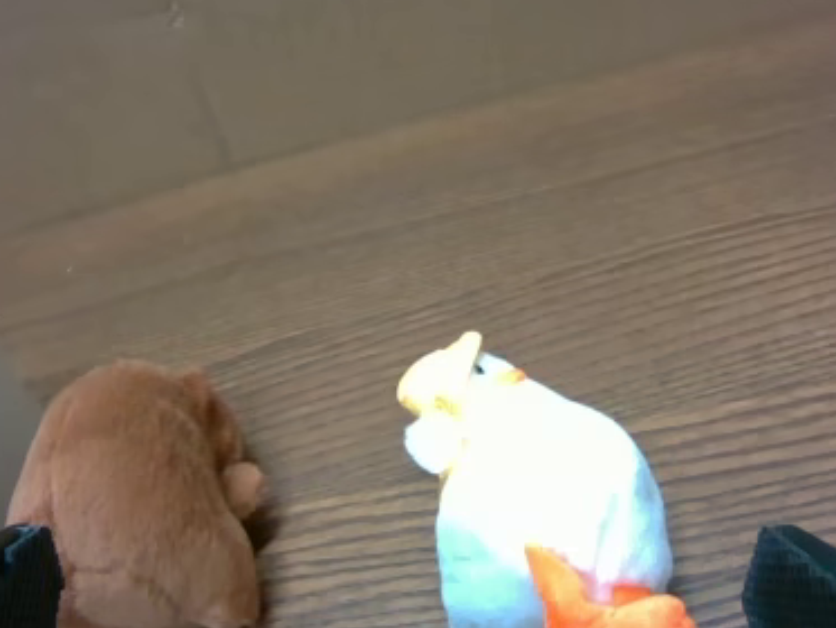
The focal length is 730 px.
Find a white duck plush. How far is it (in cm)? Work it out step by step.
Pixel: (536, 460)
Edges: (438, 516), (648, 466)
Span in the image = √((648 - 438)² + (516 - 466)²) = 216 px
Physical span ≈ 6.3 cm
Distance from the camera = focal length × physical span / span in the image = 730 × 6.3 / 216 = 21.3 cm
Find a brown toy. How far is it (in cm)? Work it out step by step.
Pixel: (142, 487)
Edges: (86, 375), (188, 626)
Span in the image = √((188 - 86)² + (626 - 375)²) = 271 px
Physical span ≈ 9.8 cm
Distance from the camera = focal length × physical span / span in the image = 730 × 9.8 / 271 = 26.4 cm
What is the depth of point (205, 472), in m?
0.269
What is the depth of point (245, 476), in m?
0.300
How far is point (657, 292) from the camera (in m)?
0.368
